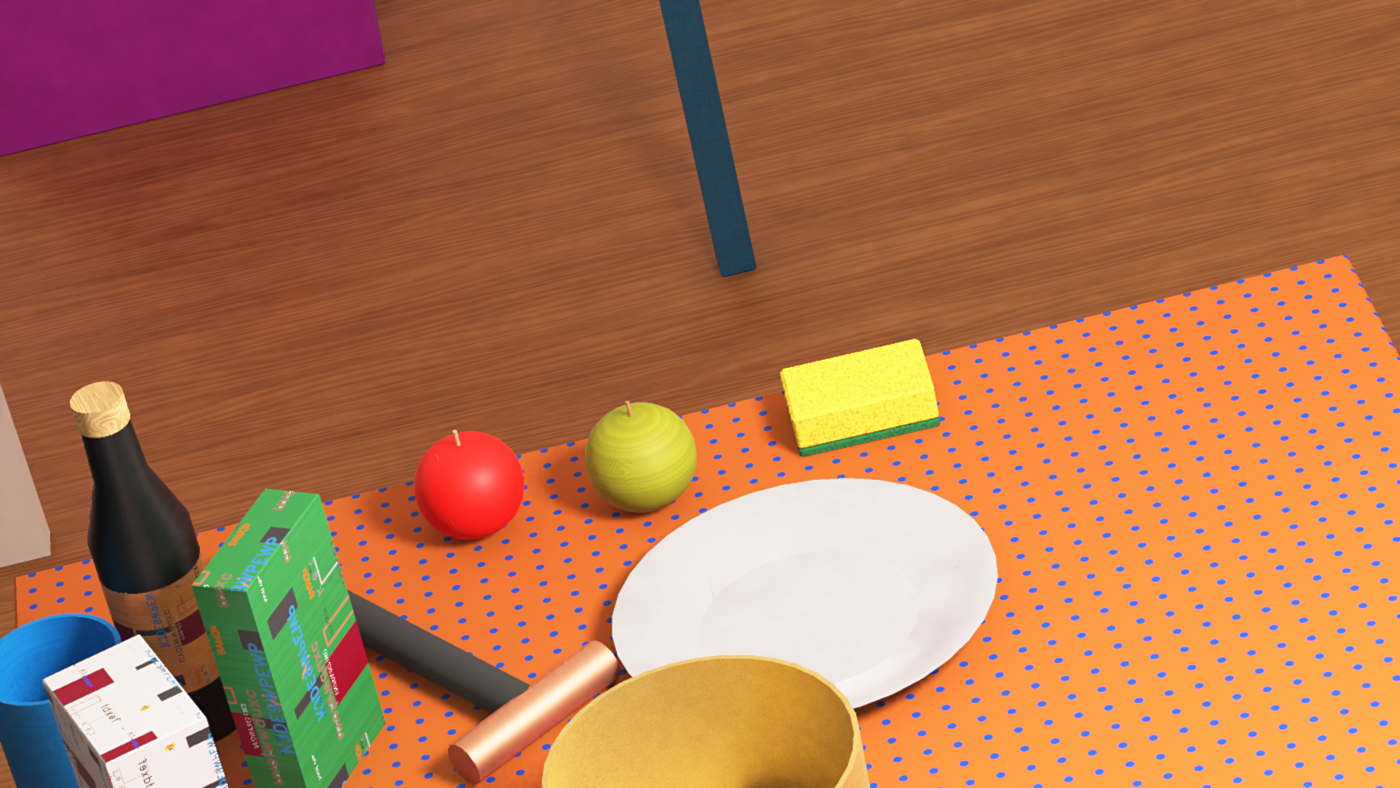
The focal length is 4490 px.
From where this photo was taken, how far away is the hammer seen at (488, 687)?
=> About 2.56 metres
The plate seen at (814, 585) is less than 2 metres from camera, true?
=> No
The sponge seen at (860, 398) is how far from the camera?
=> About 2.72 metres
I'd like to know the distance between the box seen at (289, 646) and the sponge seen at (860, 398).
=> About 0.42 metres
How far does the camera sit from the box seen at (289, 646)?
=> About 2.48 metres
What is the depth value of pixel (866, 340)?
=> About 4.38 metres
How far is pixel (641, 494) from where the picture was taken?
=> About 2.68 metres
